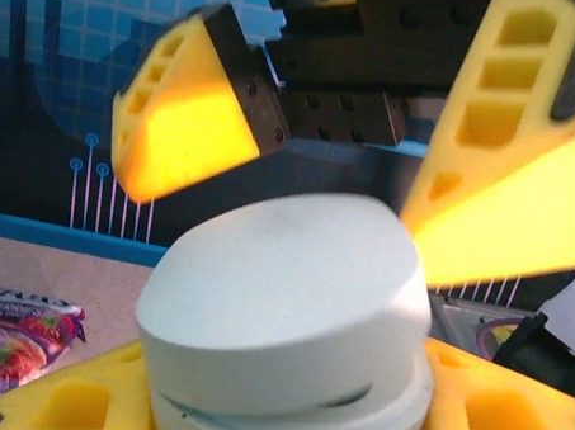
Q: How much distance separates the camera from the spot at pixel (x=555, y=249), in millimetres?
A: Estimated at 93 mm.
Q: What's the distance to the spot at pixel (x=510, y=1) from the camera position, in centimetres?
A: Its depth is about 9.9 cm.
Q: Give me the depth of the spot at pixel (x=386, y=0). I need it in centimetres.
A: Depth: 14.4 cm.
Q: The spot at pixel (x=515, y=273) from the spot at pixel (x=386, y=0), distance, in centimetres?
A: Somewhere around 9.0 cm.
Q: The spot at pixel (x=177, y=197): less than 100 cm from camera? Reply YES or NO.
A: YES
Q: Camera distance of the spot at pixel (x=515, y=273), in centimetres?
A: The depth is 9.6 cm.
